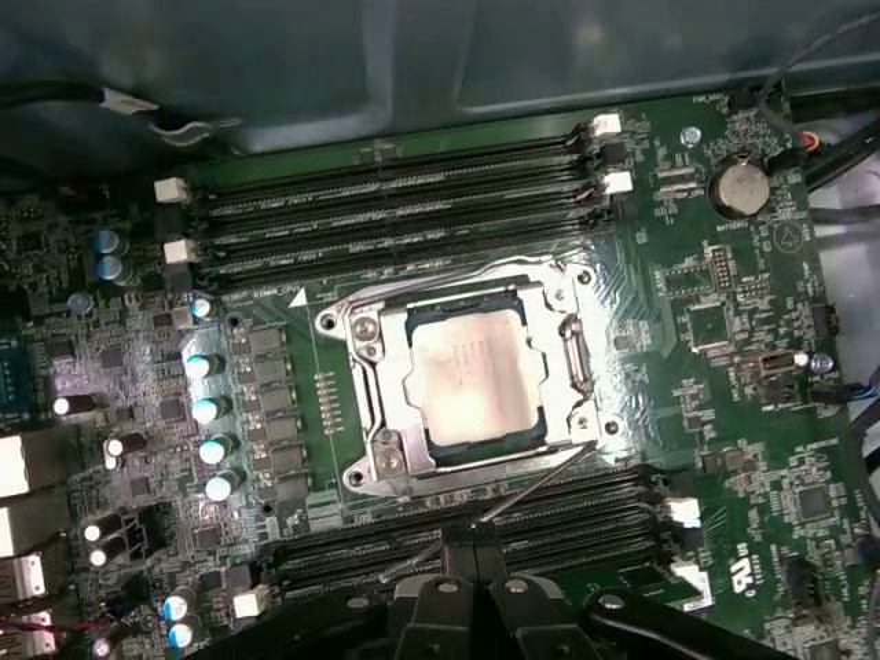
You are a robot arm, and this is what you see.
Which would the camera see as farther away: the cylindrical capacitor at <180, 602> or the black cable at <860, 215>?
the black cable
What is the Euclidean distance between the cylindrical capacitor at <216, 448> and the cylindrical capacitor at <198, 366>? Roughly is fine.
3 centimetres
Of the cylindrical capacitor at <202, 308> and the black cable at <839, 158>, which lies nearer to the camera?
the cylindrical capacitor
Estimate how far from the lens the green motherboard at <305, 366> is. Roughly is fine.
19 centimetres
